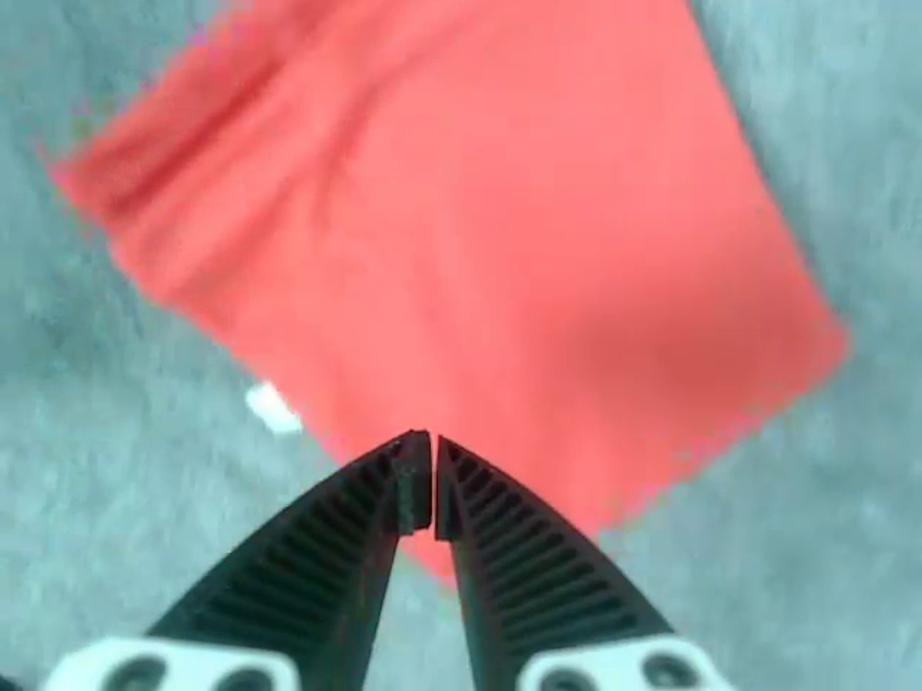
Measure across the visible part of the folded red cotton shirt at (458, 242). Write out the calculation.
True span ≈ 15.9 cm
Edge pixels: (270, 382), (709, 57)
Span in pixels = √((709 - 270)² + (382 - 57)²) = 546 px
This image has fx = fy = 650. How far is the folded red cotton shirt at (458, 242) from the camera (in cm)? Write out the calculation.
Depth = focal length · true span / span in pixels = 650 · 15.9 / 546 = 18.9 cm
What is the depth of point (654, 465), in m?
0.222
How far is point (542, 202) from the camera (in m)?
0.188
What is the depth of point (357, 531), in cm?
10.2
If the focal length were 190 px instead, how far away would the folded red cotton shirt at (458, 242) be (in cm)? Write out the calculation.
Depth = focal length · true span / span in pixels = 190 · 15.9 / 546 = 5.5 cm
